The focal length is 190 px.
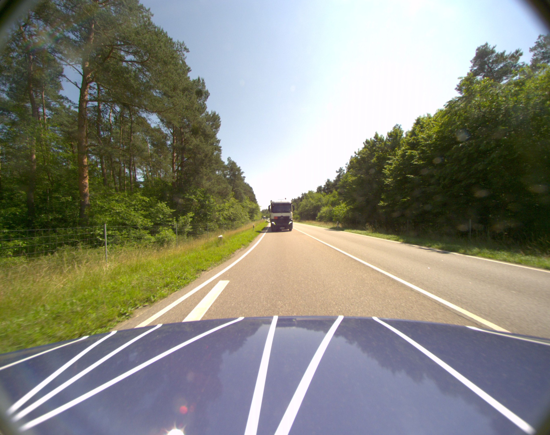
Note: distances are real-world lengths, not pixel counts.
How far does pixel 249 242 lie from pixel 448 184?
12981mm

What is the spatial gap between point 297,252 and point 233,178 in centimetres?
5679

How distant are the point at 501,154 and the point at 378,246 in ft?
24.5

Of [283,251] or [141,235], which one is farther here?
[141,235]

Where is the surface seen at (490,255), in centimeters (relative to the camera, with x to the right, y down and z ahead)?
(775, 129, 700)

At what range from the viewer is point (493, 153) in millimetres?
9897

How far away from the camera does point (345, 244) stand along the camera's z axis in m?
11.1

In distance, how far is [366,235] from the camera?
1524 cm

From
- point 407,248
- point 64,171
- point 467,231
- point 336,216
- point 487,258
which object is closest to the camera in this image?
point 487,258

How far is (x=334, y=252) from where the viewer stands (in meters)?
8.85

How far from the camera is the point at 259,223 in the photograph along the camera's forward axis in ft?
145

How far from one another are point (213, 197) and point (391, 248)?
1953 centimetres

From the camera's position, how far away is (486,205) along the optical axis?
11.8m

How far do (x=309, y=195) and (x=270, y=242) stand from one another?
57729 mm

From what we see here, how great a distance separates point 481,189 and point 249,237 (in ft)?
52.2

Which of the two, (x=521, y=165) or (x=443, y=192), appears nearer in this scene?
(x=521, y=165)

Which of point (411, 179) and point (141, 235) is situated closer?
point (141, 235)

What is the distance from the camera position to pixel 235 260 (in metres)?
7.93

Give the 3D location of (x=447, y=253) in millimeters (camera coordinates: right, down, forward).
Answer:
(7089, 1407, 8001)

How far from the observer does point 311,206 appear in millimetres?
61441

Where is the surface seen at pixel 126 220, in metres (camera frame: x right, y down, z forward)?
(-10.78, 0.07, 13.93)

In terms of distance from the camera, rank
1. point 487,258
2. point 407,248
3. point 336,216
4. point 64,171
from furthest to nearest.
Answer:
point 336,216 > point 64,171 > point 407,248 > point 487,258

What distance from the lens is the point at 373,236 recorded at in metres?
14.3
